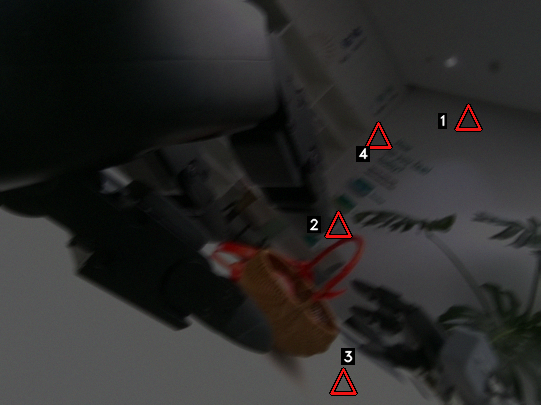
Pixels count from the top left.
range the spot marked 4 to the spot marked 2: 120 centimetres
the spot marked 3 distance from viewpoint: 63 centimetres
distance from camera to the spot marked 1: 328 centimetres
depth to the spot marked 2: 368 centimetres
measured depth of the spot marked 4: 397 centimetres
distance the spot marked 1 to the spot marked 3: 341 centimetres
